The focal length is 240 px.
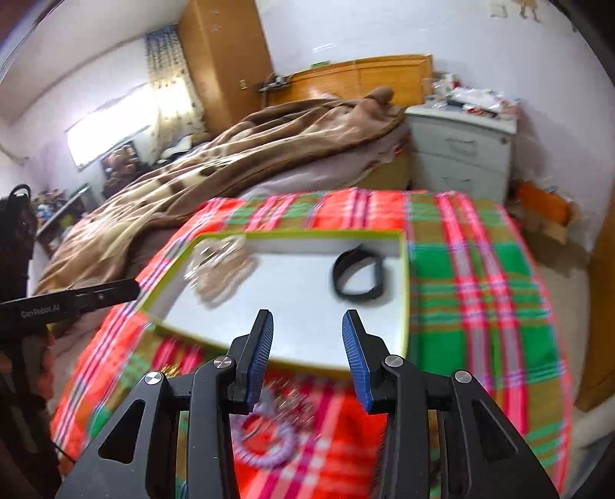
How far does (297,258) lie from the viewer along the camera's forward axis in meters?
0.283

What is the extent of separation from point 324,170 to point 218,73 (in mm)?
1688

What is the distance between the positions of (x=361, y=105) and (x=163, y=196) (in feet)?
2.730

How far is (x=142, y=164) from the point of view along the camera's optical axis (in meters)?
1.697

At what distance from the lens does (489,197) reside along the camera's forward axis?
0.613m

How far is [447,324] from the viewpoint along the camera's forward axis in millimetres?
176

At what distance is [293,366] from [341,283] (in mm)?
104

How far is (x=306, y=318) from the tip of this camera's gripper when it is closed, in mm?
90

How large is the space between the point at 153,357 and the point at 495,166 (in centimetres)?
94.3

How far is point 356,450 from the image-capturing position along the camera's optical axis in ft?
0.400

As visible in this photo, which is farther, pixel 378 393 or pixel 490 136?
pixel 490 136

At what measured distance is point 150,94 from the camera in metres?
1.641

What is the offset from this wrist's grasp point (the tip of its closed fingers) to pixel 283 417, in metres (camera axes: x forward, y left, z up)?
(0.019, 0.018, -0.083)

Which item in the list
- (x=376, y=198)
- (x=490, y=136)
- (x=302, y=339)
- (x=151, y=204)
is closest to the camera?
(x=302, y=339)

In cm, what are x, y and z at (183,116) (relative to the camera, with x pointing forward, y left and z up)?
(196.2, 131.8, 151.6)

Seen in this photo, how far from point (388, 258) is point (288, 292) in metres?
0.114

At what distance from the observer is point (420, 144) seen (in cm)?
71.7

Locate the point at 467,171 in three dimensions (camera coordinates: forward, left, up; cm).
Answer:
(62.9, -55.3, 29.6)

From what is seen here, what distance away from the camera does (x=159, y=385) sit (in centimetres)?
5.9

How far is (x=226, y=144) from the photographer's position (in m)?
1.020

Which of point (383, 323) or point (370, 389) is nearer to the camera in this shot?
point (370, 389)

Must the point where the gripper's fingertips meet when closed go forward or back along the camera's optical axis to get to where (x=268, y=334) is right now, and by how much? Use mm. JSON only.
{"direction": "back", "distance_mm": 26}

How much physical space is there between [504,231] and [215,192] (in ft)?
1.996

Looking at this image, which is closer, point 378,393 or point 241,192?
point 378,393

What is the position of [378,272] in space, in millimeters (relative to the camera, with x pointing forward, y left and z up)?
(218, -70, -14)

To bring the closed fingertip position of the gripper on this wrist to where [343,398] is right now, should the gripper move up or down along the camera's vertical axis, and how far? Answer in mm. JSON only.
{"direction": "down", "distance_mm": 69}

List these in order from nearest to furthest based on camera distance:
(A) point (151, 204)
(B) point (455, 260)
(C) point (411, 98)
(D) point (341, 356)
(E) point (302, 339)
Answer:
(D) point (341, 356)
(E) point (302, 339)
(B) point (455, 260)
(A) point (151, 204)
(C) point (411, 98)
